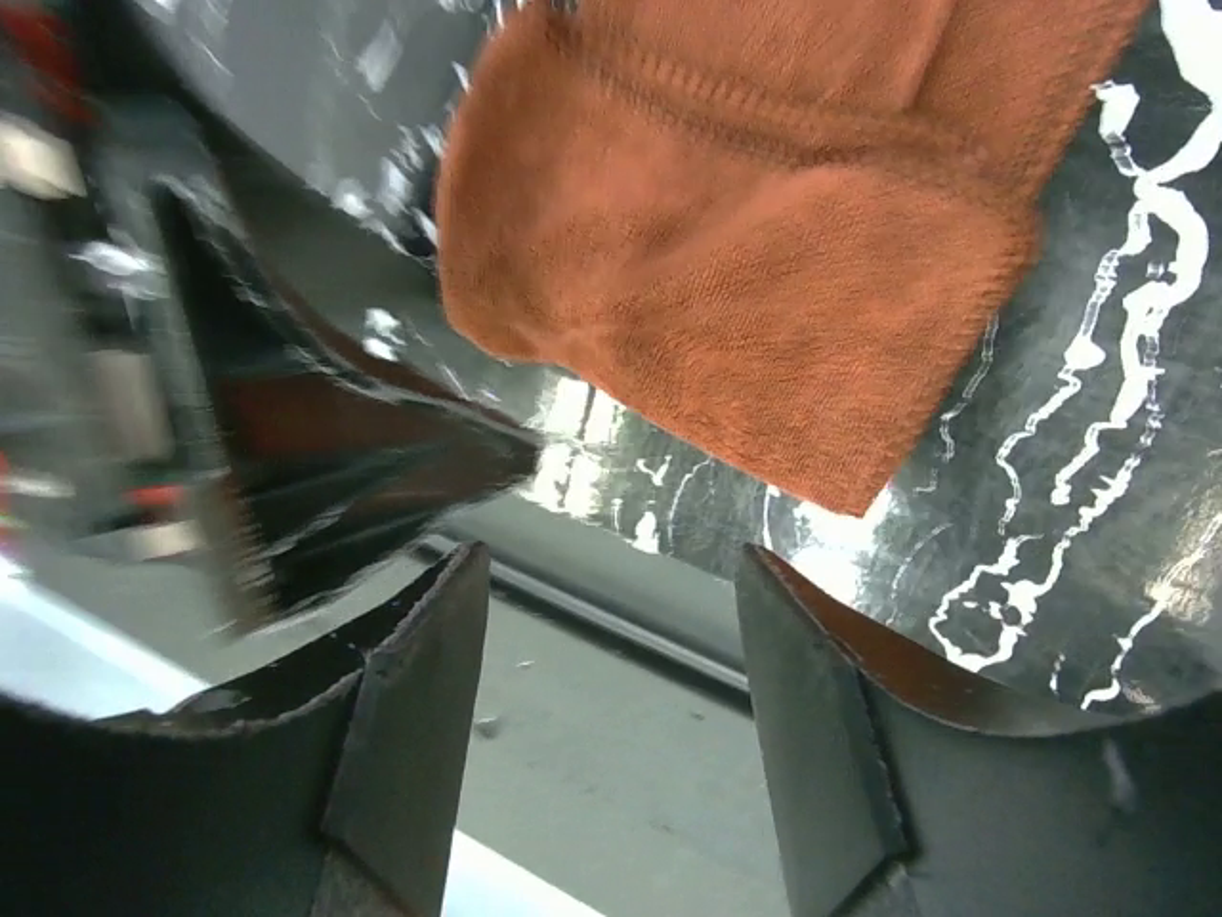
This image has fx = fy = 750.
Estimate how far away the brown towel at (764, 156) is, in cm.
19.1
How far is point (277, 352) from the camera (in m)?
0.127
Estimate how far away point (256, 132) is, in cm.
26.2
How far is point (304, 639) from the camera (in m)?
0.321
